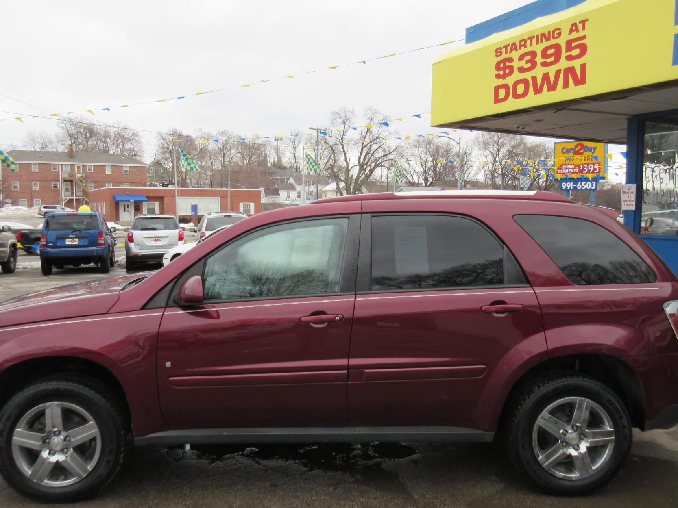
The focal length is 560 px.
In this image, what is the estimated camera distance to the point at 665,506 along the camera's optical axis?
10.5ft

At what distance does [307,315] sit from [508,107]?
787 cm

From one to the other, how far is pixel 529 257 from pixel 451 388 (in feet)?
2.99

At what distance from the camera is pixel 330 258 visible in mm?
3338

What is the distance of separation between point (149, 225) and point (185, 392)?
1404 centimetres

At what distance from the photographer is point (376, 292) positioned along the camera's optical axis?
10.6 feet

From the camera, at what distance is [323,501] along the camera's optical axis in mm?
3213

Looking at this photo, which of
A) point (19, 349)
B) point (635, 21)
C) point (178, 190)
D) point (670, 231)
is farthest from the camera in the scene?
point (178, 190)

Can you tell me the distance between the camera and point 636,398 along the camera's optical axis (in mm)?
3392

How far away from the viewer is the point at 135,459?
12.3 ft

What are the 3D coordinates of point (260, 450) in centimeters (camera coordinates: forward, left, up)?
(395, 56, -140)

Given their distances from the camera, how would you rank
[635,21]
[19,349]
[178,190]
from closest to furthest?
1. [19,349]
2. [635,21]
3. [178,190]

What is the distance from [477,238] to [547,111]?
7568mm

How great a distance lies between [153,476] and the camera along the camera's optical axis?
3.52m

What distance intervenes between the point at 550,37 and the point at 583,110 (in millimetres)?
1514

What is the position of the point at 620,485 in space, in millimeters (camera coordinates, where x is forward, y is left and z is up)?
(3453, -1727, -1423)

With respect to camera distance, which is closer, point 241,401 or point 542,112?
point 241,401

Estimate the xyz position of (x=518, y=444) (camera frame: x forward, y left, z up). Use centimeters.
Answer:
(326, -104, -111)

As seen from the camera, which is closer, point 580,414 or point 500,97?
point 580,414

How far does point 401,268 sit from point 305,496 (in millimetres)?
1458

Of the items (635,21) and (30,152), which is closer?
(635,21)

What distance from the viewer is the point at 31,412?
311cm

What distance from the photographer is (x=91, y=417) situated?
10.3 feet
